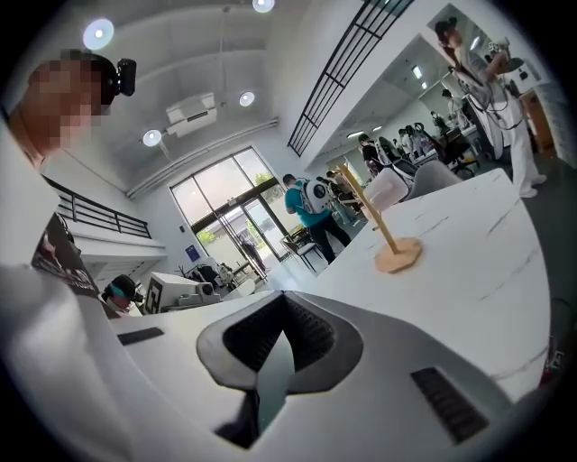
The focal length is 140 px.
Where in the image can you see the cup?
(385,189)

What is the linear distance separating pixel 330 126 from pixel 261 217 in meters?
3.530

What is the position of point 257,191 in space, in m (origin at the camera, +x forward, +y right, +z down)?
(4.645, -1.007, -1.242)

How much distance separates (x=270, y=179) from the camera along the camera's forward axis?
485.9 cm

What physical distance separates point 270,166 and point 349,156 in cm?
362.9

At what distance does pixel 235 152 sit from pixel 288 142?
2.102 m

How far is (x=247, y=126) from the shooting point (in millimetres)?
4277

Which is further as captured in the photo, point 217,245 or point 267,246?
point 267,246

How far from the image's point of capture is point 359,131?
400.2cm

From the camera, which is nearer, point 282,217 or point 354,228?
point 354,228

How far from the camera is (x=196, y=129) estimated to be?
3.263m

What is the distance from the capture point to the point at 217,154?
4202 millimetres

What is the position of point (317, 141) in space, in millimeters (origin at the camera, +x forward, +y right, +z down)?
(3901, 1021, -2762)

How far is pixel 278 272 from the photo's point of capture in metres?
3.738

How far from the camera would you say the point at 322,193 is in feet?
5.445

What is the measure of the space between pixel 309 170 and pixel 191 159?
427.1 centimetres

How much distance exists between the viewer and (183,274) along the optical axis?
9.800ft

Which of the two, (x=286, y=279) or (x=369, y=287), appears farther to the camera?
(x=286, y=279)
